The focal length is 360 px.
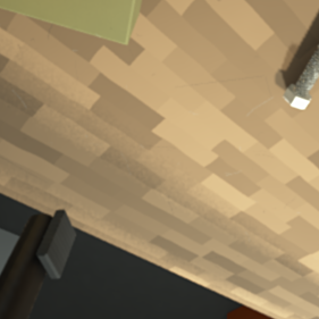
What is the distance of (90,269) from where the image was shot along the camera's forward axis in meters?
1.81

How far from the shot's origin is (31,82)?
0.636 ft

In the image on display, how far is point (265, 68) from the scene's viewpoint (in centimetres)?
17.2

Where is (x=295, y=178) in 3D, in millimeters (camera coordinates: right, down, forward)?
(87, 12, 220)

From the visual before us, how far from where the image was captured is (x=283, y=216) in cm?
24.6

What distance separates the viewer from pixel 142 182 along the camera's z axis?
0.23 meters

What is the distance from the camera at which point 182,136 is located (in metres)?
0.21

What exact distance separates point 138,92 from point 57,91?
40mm

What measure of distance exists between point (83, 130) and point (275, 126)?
4.18 inches

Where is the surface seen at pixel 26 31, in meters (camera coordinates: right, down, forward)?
(-0.057, -0.057, 0.176)

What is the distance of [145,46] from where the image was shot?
6.82 inches

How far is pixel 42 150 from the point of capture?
0.736 ft

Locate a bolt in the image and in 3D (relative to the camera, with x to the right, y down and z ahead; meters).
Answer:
[316, 66], at (0.072, -0.044, 0.158)
